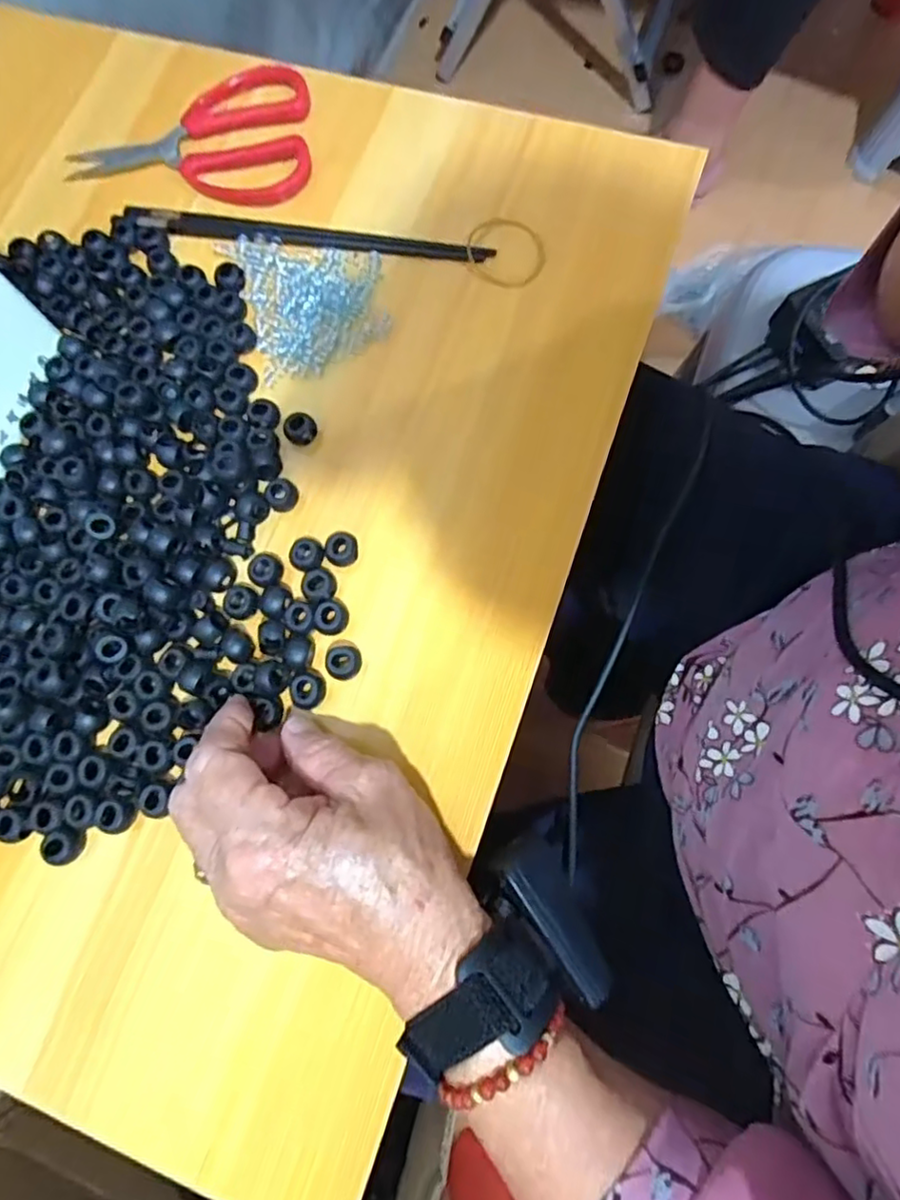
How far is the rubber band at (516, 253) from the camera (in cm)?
36.9
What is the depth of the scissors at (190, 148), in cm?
40.5
